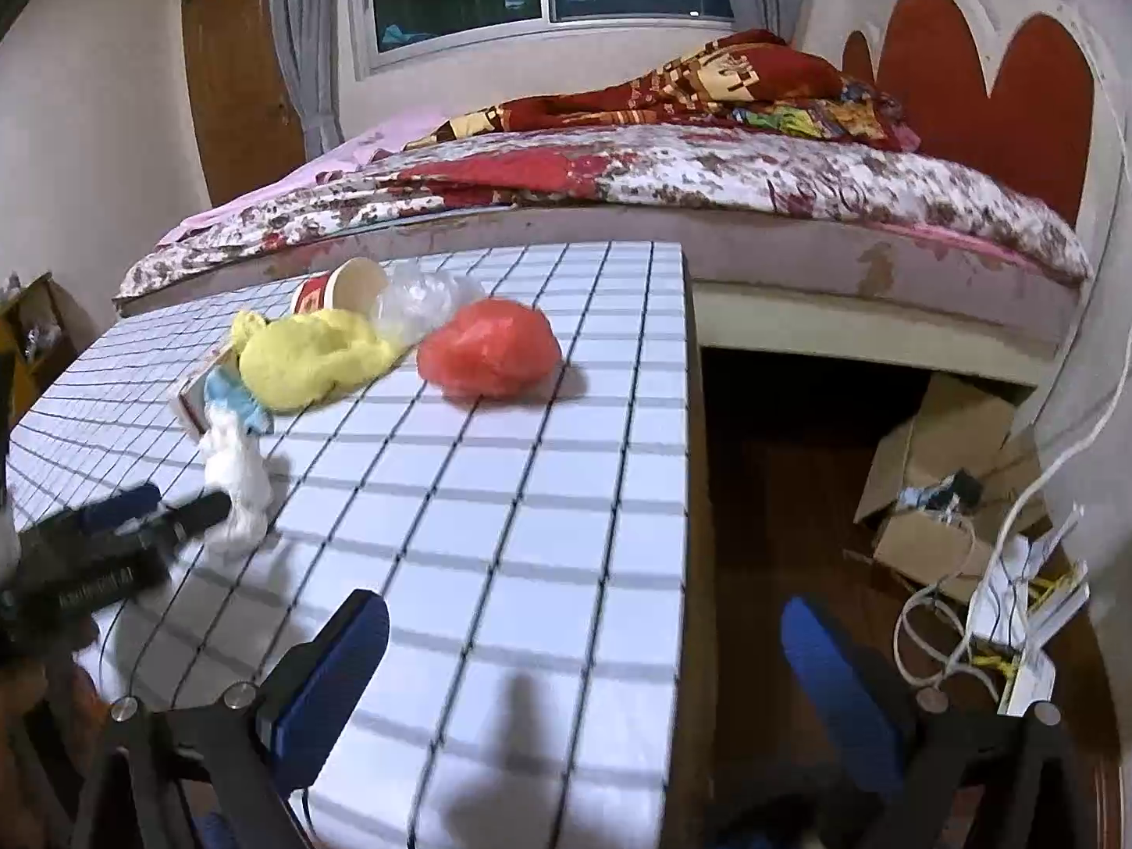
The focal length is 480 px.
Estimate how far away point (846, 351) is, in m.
0.604
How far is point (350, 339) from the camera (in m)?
0.321
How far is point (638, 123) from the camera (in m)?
1.082
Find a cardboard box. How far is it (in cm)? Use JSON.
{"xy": [914, 543], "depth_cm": 58.5}
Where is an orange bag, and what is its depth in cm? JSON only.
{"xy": [498, 345], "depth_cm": 23.9}
